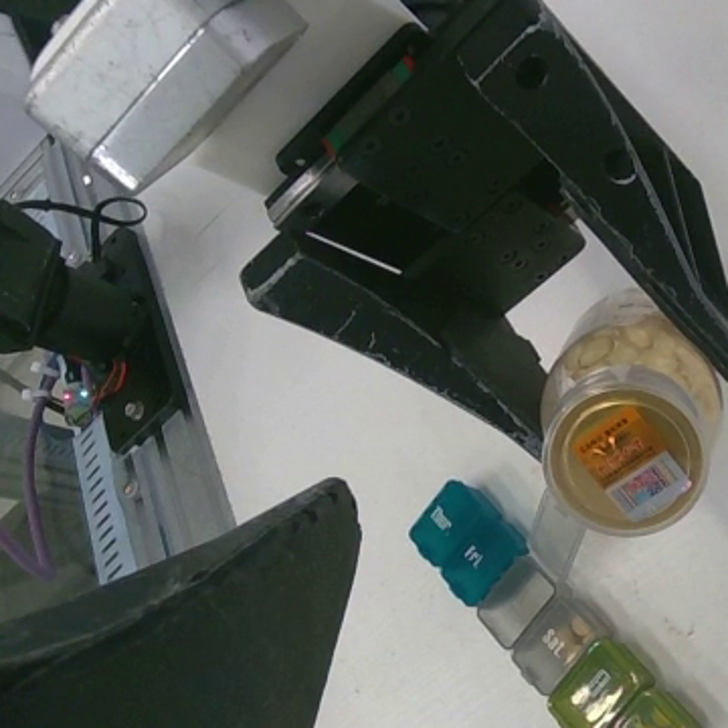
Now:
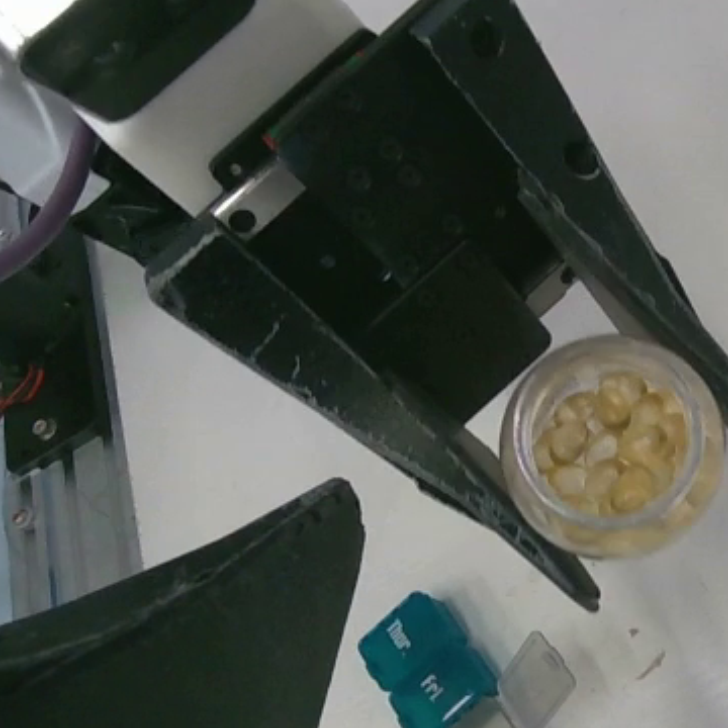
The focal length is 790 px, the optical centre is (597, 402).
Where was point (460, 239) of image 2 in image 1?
moved
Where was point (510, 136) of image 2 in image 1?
moved
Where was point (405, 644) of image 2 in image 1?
[447, 524]
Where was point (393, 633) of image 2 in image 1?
[436, 518]
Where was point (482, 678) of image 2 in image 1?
[516, 542]
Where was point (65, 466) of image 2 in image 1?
[157, 441]
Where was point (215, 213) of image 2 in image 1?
moved
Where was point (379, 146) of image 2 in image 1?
moved
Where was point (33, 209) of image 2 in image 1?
[94, 224]
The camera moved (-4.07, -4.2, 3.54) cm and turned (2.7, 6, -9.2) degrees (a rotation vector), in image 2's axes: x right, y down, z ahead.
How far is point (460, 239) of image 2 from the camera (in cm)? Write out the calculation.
Same point in image 1: it moved, so can't triangulate
Estimated depth ≈ 20.5 cm
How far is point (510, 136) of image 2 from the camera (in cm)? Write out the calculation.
Same point in image 1: it moved, so can't triangulate
Estimated depth ≈ 17.5 cm
